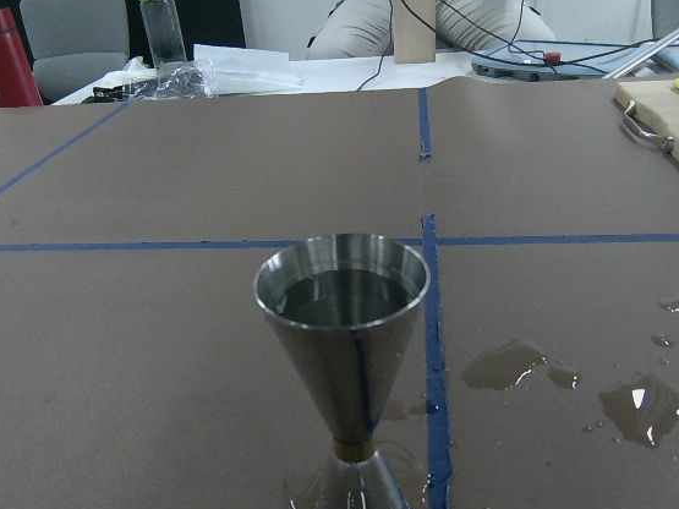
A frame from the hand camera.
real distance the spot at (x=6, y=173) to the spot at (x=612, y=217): 569 mm
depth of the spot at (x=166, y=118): 711 mm
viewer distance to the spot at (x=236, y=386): 288 mm
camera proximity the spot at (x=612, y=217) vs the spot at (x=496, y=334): the spot at (x=496, y=334)
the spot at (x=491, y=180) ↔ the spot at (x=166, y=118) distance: 426 mm
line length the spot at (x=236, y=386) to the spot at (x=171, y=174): 315 mm
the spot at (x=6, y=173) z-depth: 588 mm
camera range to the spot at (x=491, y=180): 478 mm
